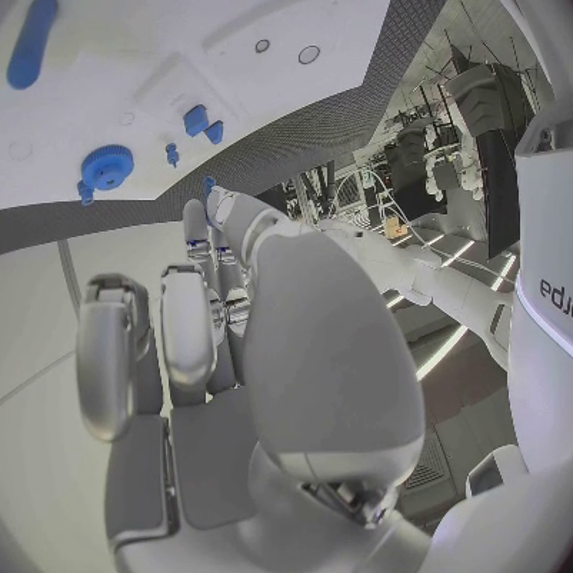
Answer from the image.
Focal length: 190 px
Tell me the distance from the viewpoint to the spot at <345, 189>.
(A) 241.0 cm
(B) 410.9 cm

(A)

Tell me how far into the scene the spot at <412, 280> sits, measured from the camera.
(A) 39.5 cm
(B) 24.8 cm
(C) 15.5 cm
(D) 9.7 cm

(A)

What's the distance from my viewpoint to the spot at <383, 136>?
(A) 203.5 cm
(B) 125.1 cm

(A)

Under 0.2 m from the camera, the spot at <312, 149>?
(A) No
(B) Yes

(A)

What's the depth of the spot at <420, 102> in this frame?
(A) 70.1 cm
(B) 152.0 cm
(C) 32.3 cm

(B)

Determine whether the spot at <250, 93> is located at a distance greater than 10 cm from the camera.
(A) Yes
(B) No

(A)

